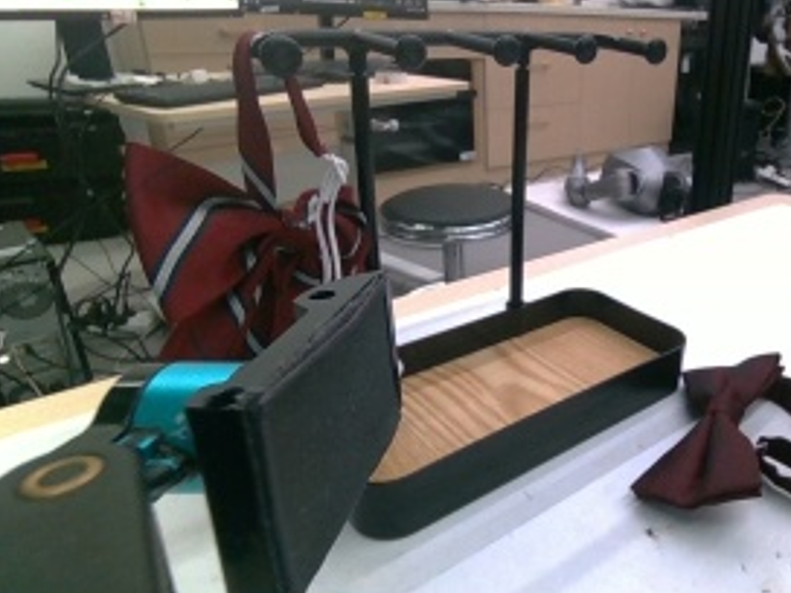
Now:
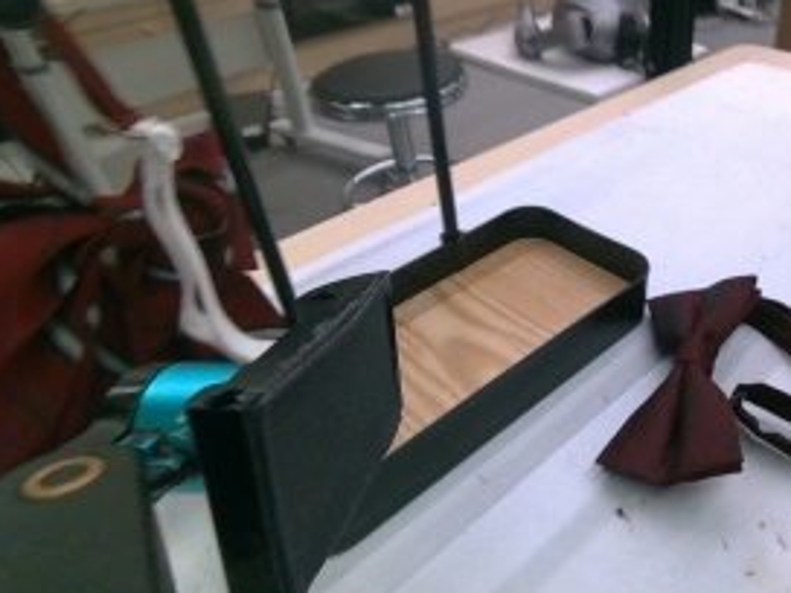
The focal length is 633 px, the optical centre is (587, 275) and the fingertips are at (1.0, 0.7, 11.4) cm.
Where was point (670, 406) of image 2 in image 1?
[699, 444]
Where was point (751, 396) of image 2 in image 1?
[772, 451]
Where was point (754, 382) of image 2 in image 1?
[776, 437]
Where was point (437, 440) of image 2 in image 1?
[486, 457]
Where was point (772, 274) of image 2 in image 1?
out of view
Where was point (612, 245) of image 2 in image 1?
[653, 323]
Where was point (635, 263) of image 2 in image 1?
[673, 336]
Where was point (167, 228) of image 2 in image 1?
[325, 237]
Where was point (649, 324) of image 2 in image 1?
[683, 391]
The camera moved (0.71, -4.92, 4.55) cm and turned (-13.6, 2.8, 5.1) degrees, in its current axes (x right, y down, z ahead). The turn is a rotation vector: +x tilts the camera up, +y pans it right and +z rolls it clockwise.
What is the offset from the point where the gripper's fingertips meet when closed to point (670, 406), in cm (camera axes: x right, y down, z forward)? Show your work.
Same point in image 1: (699, 444)
Lens distortion: small
Without the rotation = (699, 444) rotated by (13.6, -2.8, -5.1) degrees = (672, 281)
Shift in y = 281 - 406 = -125 px
Pixels from centre = 281 - 275 = 6 px
Depth = (focal length * move down - pixels from centre * move ahead) / shift = (633 * (-4.92) - 6 * 4.55) / (-125) = (-3114.36 - 27.3) / (-125) = -3141.66 / (-125) = 25.1 cm
Right of the camera = (x - centre x) * depth / focal length = (670 - 587) * 25.1 / 633 = 3.3 cm
Down from the camera = (y - centre y) * depth / focal length = (406 - 275) * 25.1 / 633 = 5.2 cm
Offset = (right, down, depth) - fingertips = (3.3, 5.2, 25.1) - (1.0, 0.7, 11.4) = (2.3, 4.5, 13.7) cm
Between the fingers? no
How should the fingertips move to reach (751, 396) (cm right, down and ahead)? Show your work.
Same point in image 1: (772, 451)
Lens distortion: small
Without the rotation = (772, 451) rotated by (13.6, -2.8, -5.1) degrees = (741, 281)
Shift in y = 281 - 396 = -115 px
Pixels from centre = 281 - 275 = 6 px
Depth = (focal length * move down - pixels from centre * move ahead) / shift = (633 * (-4.92) - 6 * 4.55) / (-115) = (-3114.36 - 27.3) / (-115) = -3141.66 / (-115) = 27.3 cm
Right of the camera = (x - centre x) * depth / focal length = (751 - 587) * 27.3 / 633 = 7.1 cm
Down from the camera = (y - centre y) * depth / focal length = (396 - 275) * 27.3 / 633 = 5.2 cm
Offset = (right, down, depth) - fingertips = (7.1, 5.2, 27.3) - (1.0, 0.7, 11.4) = (6.1, 4.5, 15.9) cm
Between the fingers? no
